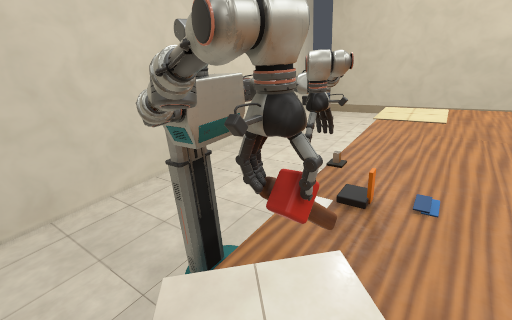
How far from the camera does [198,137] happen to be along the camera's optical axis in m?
1.05

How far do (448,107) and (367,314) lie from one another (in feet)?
19.65

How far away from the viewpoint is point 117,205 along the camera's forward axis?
2.84 m

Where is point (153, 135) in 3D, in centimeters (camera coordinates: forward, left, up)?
(337.3, 131.6, 31.5)

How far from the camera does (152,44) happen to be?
3170 millimetres

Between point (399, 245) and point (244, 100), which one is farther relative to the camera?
point (244, 100)

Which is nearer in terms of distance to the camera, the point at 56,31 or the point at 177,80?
the point at 177,80

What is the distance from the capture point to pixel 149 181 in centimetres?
336.8

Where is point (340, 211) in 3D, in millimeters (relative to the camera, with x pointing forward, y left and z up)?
(1052, -338, -206)

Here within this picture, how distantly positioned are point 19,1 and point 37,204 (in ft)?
5.79

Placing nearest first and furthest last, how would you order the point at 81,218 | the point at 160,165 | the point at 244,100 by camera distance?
the point at 244,100 < the point at 81,218 < the point at 160,165

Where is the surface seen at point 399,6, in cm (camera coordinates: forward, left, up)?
(514.1, -280.7, 300.3)

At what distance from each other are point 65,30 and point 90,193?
1.63 metres

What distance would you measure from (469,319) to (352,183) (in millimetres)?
709

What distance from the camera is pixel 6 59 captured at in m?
2.16

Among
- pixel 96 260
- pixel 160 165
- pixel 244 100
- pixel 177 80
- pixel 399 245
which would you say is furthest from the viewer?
pixel 160 165

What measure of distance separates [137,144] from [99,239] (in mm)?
1280

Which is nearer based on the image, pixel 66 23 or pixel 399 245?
pixel 399 245

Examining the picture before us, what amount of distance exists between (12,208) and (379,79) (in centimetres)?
635.6

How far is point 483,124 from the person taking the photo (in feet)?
6.59

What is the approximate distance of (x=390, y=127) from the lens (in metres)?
2.11

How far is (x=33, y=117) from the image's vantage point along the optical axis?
7.754ft

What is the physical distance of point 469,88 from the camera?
16.216 ft
